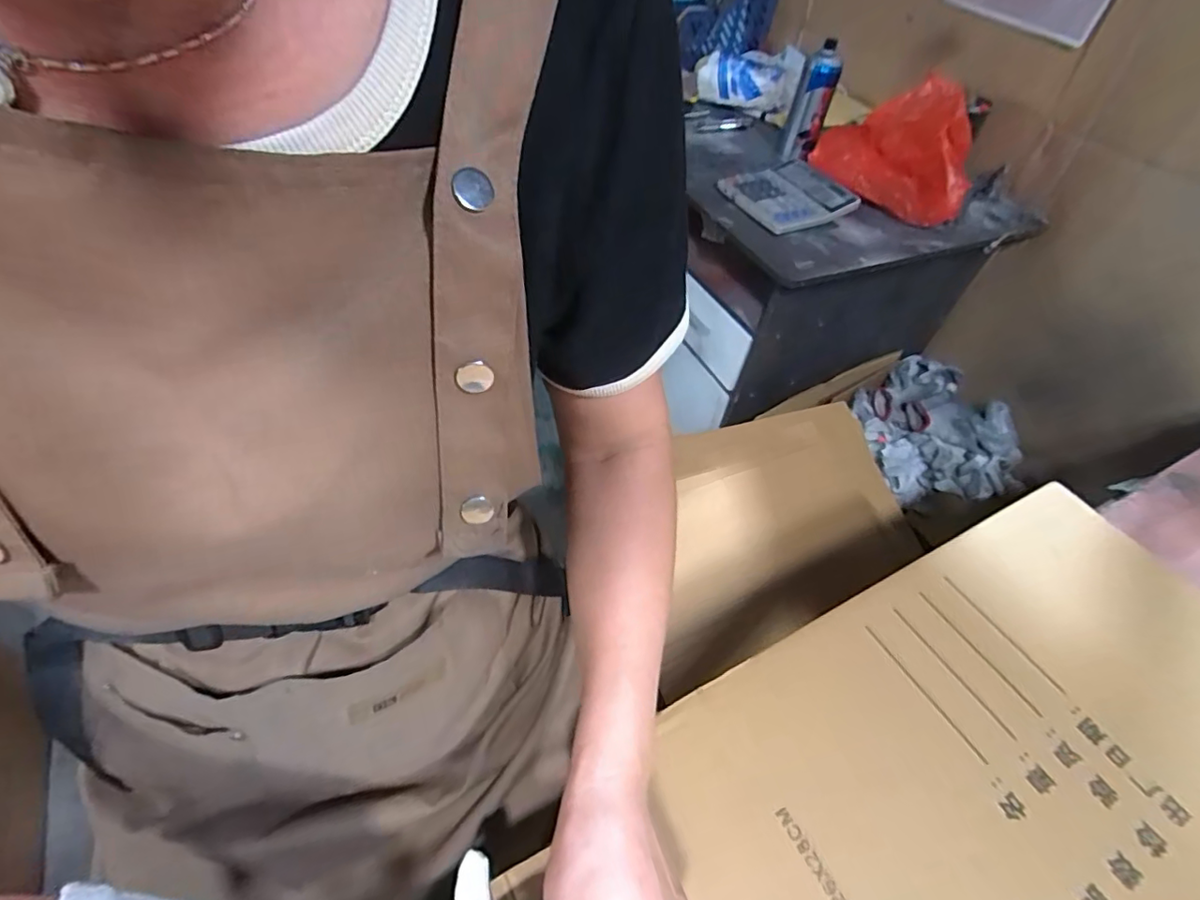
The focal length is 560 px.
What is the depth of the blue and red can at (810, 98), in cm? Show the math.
Edge pixels: (832, 37), (791, 159)
Actual size ≈ 23.5 cm
Size in the image = √((832 − 791)² + (159 − 37)²) = 129 px
Distance from the camera = focal length × actual size ÷ size in the image = 560 × 23.5 ÷ 129 = 102.0 cm
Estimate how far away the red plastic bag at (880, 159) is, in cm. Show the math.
Edge pixels: (810, 154), (968, 154)
Actual size ≈ 27.1 cm
Size in the image = 968 − 810 = 158 px
Distance from the camera = focal length × actual size ÷ size in the image = 560 × 27.1 ÷ 158 = 96.1 cm
